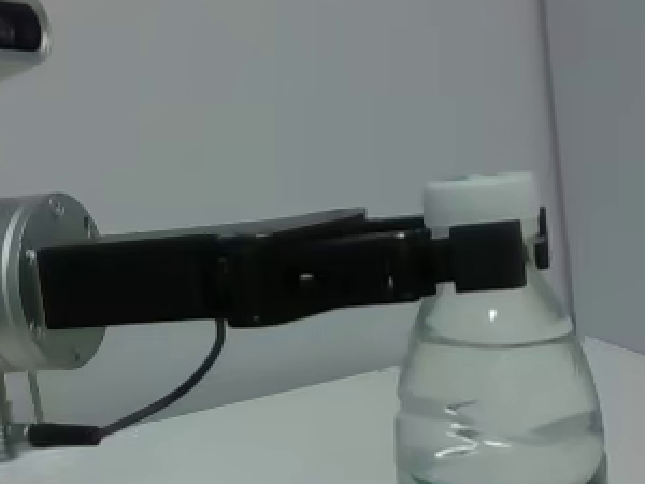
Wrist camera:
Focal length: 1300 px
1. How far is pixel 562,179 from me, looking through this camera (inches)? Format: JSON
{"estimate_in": 33.5}
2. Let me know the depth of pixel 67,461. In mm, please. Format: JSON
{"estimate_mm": 701}
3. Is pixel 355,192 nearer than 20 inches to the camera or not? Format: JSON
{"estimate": false}
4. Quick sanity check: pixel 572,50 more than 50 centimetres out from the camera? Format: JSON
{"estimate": true}
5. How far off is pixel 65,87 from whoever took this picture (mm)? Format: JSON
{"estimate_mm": 765}
